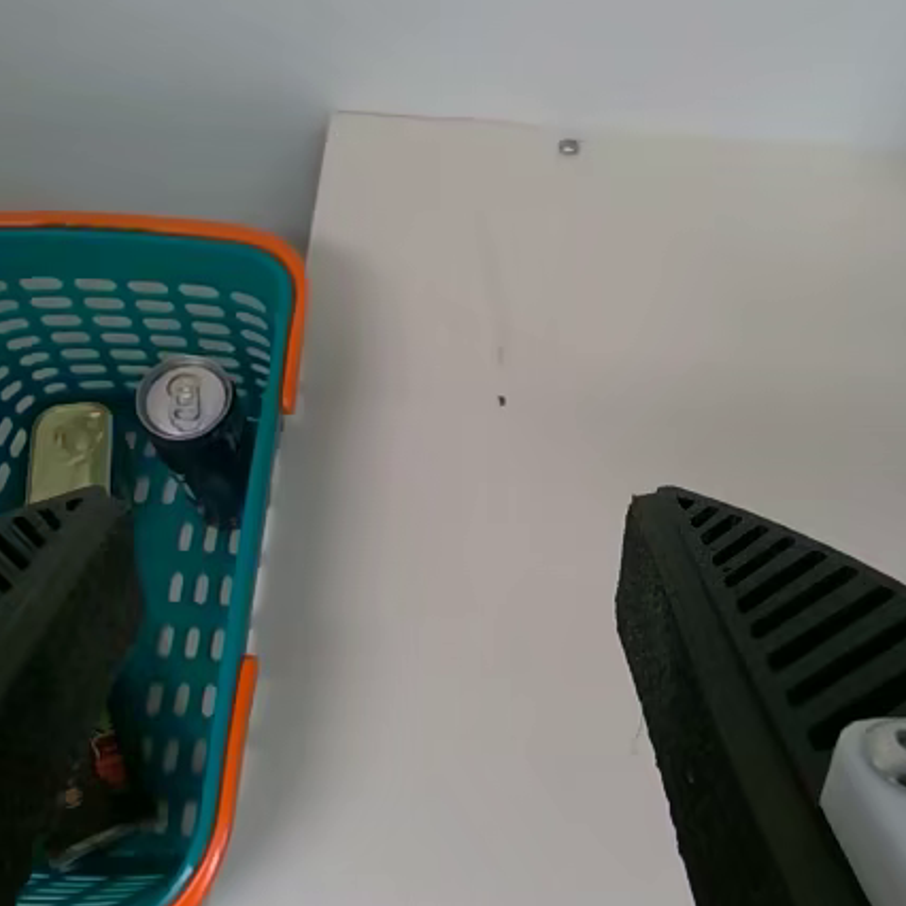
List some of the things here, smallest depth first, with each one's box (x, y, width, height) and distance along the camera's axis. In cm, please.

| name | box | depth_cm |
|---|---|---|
| dark snack package | [45, 712, 110, 158] | 46.0 |
| dark soda can | [136, 355, 117, 172] | 47.1 |
| gold tin can | [28, 402, 87, 102] | 57.3 |

